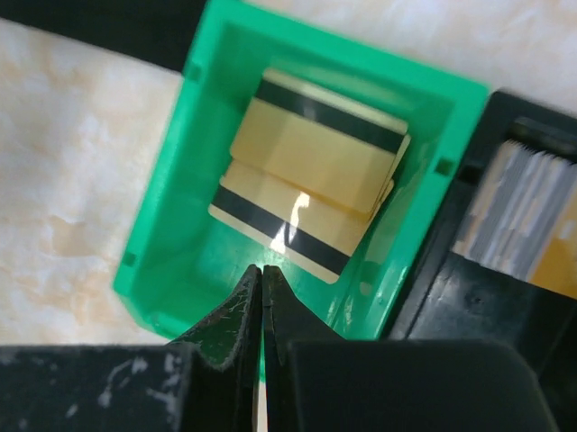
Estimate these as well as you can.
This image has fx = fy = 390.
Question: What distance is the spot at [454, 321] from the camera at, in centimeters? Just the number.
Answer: 23.5

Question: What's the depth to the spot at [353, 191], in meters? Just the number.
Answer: 0.215

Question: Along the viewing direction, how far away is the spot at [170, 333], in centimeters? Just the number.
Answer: 21.4

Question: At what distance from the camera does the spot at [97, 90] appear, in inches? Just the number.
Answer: 10.1

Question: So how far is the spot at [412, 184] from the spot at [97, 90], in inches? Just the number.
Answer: 8.4

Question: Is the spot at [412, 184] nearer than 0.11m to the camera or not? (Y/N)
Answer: N

